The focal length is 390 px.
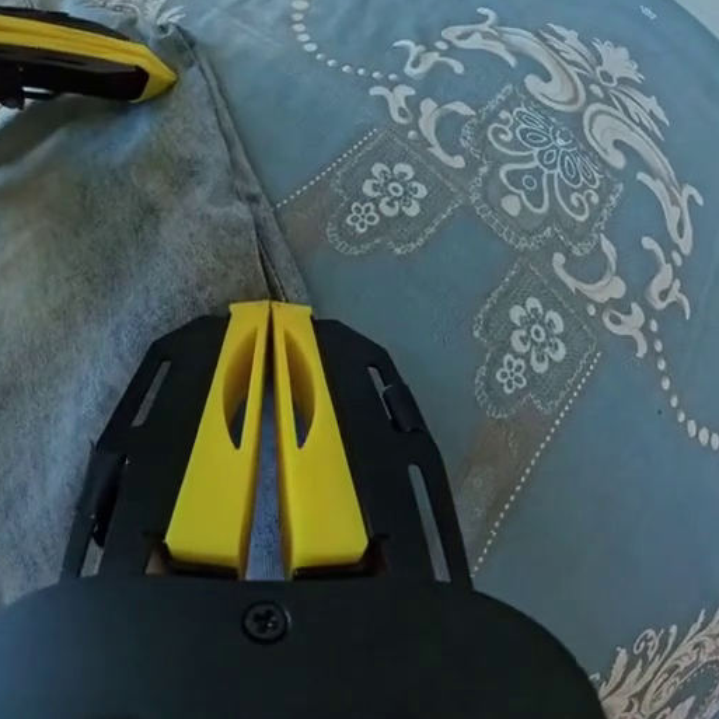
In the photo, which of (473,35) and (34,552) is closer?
(34,552)

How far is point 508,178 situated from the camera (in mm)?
247

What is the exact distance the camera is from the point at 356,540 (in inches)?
2.61

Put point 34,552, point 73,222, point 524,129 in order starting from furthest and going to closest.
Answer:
point 524,129, point 73,222, point 34,552

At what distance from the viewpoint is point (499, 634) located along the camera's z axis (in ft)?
0.172

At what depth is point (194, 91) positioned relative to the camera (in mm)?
229

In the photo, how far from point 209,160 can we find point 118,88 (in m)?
0.086

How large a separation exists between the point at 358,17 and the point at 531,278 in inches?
10.50

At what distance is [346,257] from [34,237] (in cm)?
21.6

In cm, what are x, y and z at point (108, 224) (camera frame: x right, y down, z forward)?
(-15.6, -8.4, 20.4)

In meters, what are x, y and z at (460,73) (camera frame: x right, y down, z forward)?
(0.092, -0.220, 0.261)

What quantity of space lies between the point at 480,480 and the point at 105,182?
0.298 m

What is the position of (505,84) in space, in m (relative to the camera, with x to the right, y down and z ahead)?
(0.130, -0.213, 0.264)

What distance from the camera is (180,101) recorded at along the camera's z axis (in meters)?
0.224

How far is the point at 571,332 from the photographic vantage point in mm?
232

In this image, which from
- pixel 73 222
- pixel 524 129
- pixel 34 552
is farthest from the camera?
pixel 524 129

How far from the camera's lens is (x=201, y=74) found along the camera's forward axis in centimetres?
23.6

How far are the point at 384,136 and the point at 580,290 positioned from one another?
0.542 ft

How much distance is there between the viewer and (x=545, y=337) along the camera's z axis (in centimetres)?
23.0

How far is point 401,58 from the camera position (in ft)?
0.856

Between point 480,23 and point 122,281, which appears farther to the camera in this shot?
point 480,23

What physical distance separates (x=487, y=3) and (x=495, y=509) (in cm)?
42.9
